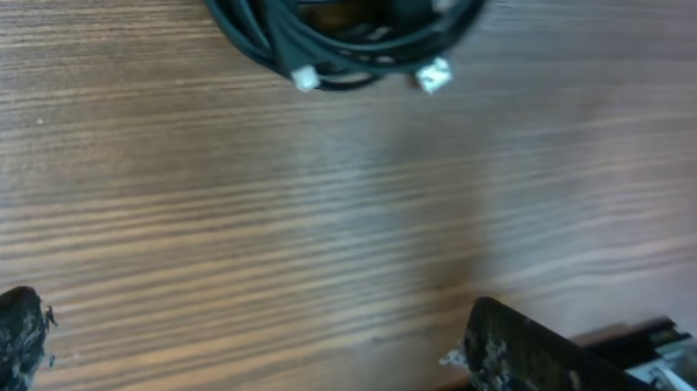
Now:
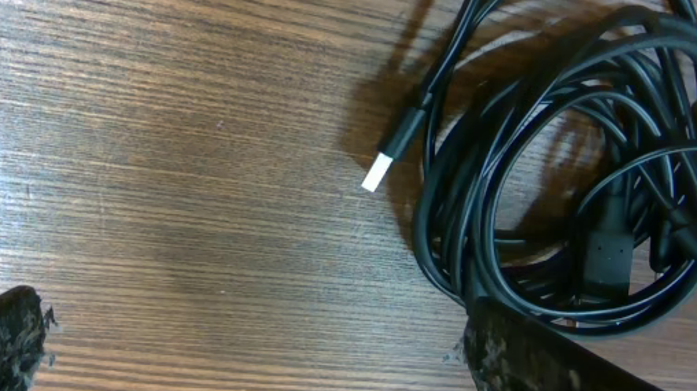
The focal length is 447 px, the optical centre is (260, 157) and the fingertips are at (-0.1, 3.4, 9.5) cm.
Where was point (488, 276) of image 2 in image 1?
[292, 30]
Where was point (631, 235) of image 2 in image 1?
out of view
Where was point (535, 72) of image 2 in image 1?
out of view
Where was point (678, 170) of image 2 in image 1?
out of view
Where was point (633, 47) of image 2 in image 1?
out of view
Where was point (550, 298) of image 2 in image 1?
[363, 34]
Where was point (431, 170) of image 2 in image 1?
out of view
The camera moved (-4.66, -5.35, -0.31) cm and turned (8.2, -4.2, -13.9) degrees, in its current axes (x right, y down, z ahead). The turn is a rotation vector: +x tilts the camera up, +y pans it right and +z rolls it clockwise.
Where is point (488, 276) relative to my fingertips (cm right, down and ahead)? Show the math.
In image 1: (292, 30)
Lens distortion: small
Corrected for the turn = (292, 30) rotated by (-8.2, 4.2, 13.9) degrees = (345, 110)
Parallax in y = 110 - 276 = -166 px
Pixels from centre = 110 - 157 = -47 px
Depth = (focal length × move down - pixels from centre × move ahead) / parallax = (447 × (-5.35) - (-47) × (-0.31)) / (-166) = (-2391.45 - 14.57) / (-166) = -2406.02 / (-166) = 14.5 cm
Right of the camera = (x - centre x) × depth / focal length = (488 - 260) × 14.5 / 447 = 7.4 cm
Down from the camera = (y - centre y) × depth / focal length = (276 - 157) × 14.5 / 447 = 3.9 cm
Offset = (right, down, depth) - fingertips = (7.4, 3.9, 14.5) - (-0.1, 3.4, 9.5) = (7.5, 0.5, 5.0) cm
Between the fingers? no
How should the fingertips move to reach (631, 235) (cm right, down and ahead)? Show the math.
In image 1: out of view, so can't triangulate
Depth ≈ 14.2 cm
Right of the camera ≈ 12.0 cm
Down from the camera ≈ 2.5 cm
Offset = (right, down, depth) - fingertips = (12.0, 2.5, 14.2) - (-0.1, 3.4, 9.5) = (12.1, -0.9, 4.7) cm
Between the fingers? no
